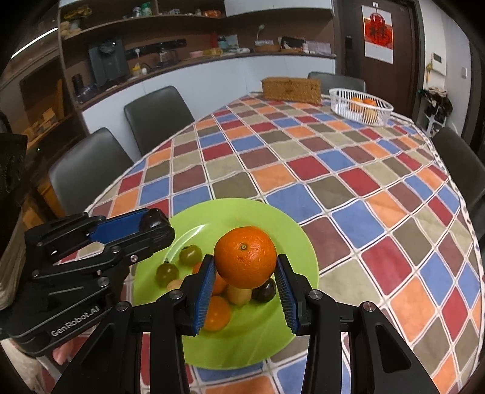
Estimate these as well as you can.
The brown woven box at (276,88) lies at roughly 67cm from the camera.
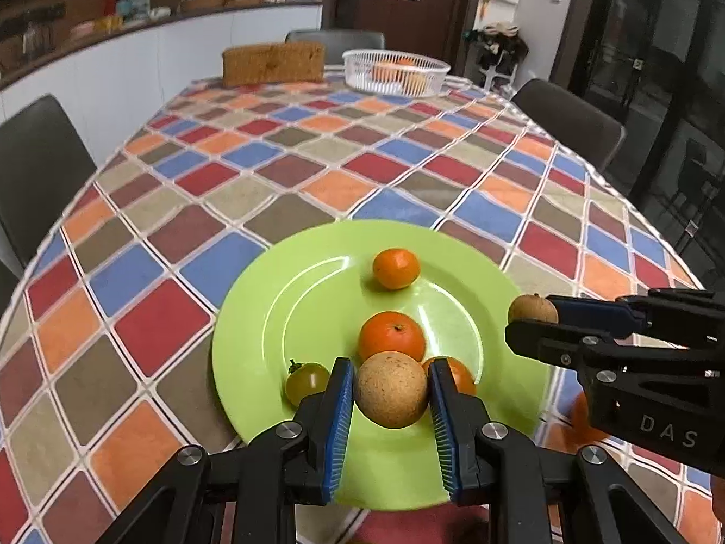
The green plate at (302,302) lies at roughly 23cm from the camera.
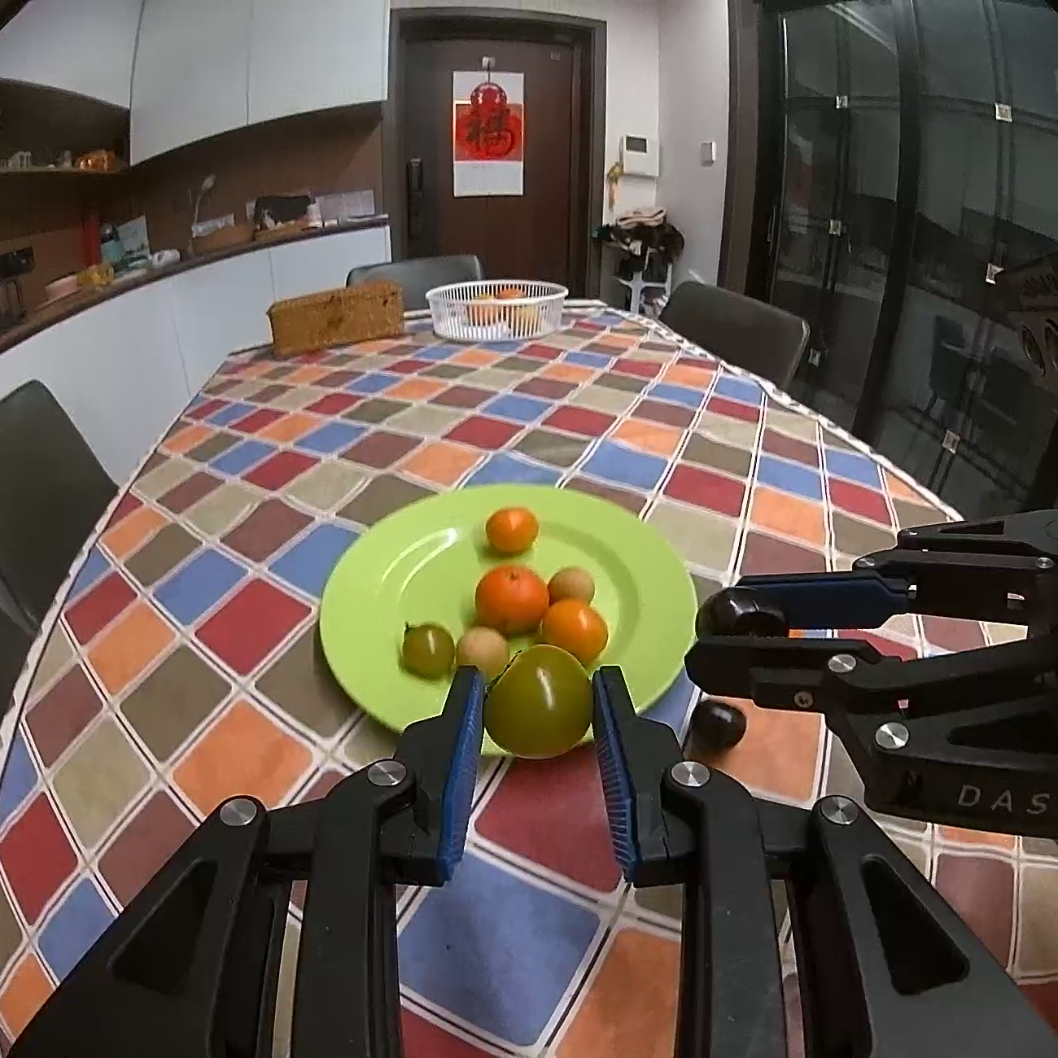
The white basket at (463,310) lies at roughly 76cm from the camera.
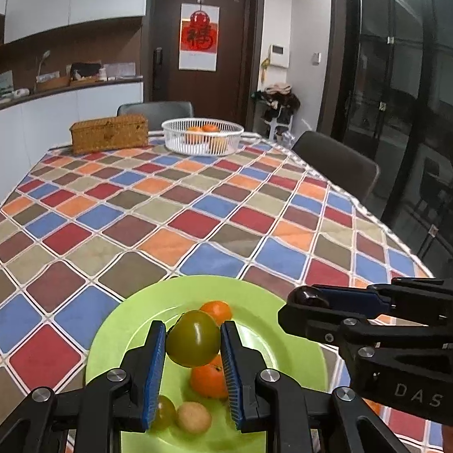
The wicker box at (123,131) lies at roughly 71cm from the camera.
